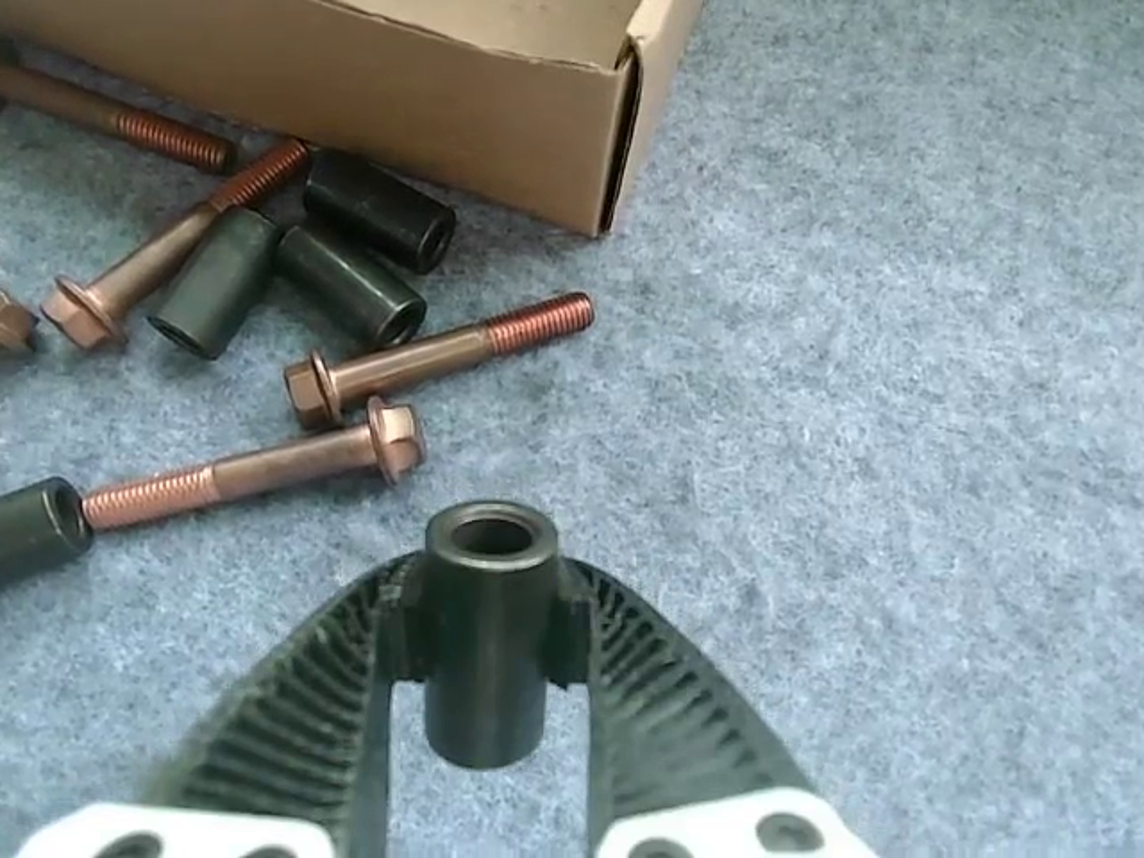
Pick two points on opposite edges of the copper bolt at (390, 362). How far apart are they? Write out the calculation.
Real span ≈ 7.1 cm
Opposite edges: (292, 400), (571, 293)
Apparent span = √((571 − 292)² + (400 − 293)²) = 299 px
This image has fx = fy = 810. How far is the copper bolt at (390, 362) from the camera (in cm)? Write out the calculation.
Distance = focal length × real span / apparent span = 810 × 7.1 / 299 = 19.2 cm
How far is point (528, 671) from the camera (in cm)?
11.6
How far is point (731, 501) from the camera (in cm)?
19.2
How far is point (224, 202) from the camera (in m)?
0.200
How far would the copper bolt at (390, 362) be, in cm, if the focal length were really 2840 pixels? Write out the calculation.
Distance = focal length × real span / apparent span = 2840 × 7.1 / 299 = 67.4 cm
